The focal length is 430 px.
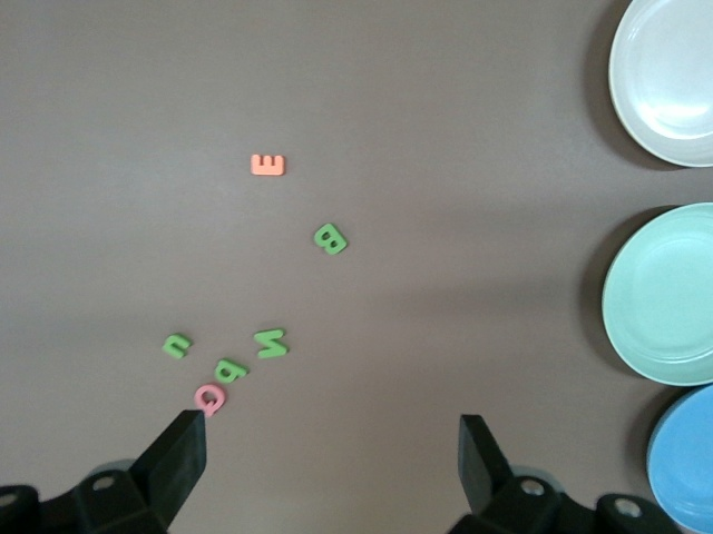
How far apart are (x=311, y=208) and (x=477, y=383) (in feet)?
0.89

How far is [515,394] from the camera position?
49.7 cm

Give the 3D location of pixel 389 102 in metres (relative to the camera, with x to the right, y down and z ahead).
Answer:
(0.030, -0.174, 0.443)

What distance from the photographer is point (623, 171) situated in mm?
454

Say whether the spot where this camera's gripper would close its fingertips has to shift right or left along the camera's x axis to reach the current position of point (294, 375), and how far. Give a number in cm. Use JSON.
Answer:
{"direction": "left", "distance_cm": 6.4}

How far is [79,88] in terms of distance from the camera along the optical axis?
0.44m

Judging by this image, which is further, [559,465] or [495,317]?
[559,465]

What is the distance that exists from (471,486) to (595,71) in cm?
45.7

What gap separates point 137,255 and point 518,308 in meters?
0.42

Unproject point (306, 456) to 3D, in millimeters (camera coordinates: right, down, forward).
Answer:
(-63, 219, 510)

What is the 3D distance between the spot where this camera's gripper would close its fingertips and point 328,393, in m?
0.34

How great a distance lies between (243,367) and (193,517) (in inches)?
8.24

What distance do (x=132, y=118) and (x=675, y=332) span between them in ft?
2.08

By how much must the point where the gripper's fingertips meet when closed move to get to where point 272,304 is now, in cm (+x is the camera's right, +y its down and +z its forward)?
(-8.7, -2.6, 31.4)

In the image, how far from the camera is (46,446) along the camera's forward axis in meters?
0.51

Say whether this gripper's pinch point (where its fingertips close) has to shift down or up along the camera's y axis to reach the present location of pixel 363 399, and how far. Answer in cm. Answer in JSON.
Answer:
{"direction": "down", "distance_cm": 8.6}

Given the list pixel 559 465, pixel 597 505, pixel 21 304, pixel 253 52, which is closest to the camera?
pixel 597 505

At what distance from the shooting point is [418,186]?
1.499 ft

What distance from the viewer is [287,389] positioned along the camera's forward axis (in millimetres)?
496

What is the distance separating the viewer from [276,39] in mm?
432

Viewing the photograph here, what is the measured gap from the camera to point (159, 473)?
0.384 feet

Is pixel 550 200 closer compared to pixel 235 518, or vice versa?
pixel 550 200

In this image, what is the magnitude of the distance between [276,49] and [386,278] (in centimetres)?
26.1

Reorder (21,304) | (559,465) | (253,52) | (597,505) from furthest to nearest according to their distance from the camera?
(559,465)
(21,304)
(253,52)
(597,505)

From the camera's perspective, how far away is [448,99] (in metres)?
0.44

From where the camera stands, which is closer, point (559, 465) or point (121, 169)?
point (121, 169)

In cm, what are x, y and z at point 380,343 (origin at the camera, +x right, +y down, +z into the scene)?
(2.3, 8.0, 48.6)
